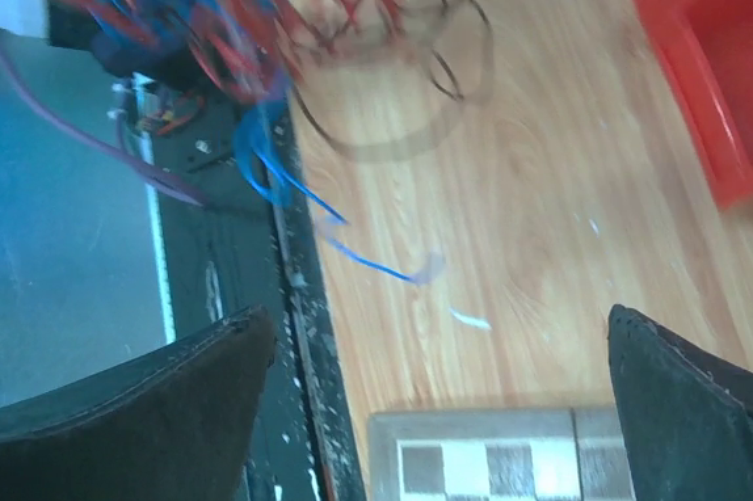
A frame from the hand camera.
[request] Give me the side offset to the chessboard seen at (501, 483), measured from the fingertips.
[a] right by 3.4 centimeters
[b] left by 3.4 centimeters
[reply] a
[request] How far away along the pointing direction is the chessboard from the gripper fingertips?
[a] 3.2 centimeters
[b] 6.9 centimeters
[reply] a
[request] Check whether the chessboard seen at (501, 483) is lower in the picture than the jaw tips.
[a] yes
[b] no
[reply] a
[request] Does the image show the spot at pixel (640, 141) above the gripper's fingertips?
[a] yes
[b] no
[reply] a
